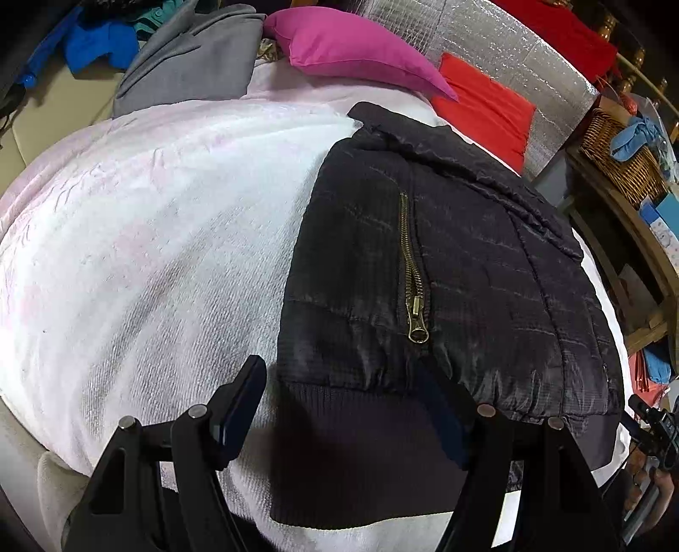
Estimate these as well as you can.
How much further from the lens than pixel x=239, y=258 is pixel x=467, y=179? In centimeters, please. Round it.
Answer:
Roughly 13 cm.
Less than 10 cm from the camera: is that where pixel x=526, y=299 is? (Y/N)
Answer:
N.
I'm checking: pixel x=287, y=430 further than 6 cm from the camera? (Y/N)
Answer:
Y.
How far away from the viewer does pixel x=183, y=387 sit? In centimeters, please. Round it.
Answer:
Roughly 11 cm.
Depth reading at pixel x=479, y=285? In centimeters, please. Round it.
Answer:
Roughly 18 cm.
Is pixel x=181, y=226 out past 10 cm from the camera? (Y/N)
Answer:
Y.
